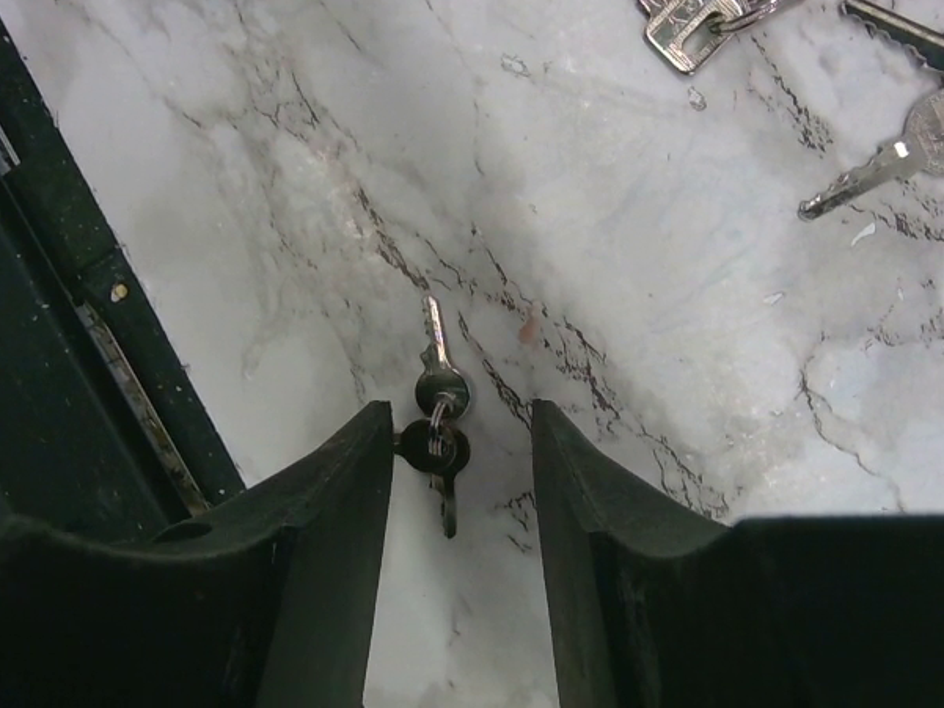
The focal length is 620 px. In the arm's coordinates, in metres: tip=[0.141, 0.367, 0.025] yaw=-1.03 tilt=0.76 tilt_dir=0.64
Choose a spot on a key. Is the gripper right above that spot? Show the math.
Key: at (933, 149)
Spot straight below the gripper: (467, 404)
Gap right in the image ~ 0.109 m
Gap up in the image ~ 0.062 m
Image right, in the arm's axes = (cos(yaw), sin(yaw)) = (cos(-1.03), sin(-1.03)) = (0.515, -0.857)
Image up, in the arm's axes = (-sin(yaw), cos(yaw)) = (0.857, 0.515)
Move = gap right * image right + gap up * image up = 0.109 * (0.515, -0.857) + 0.062 * (0.857, 0.515) = (0.109, -0.061) m
Goal = tip + move = (0.141, 0.367) + (0.109, -0.061) = (0.250, 0.306) m
Distance to move = sqrt(0.109**2 + (-0.061)**2) = 0.125 m
Lined up (within 0.02 m)? 0.125 >= 0.02, so no
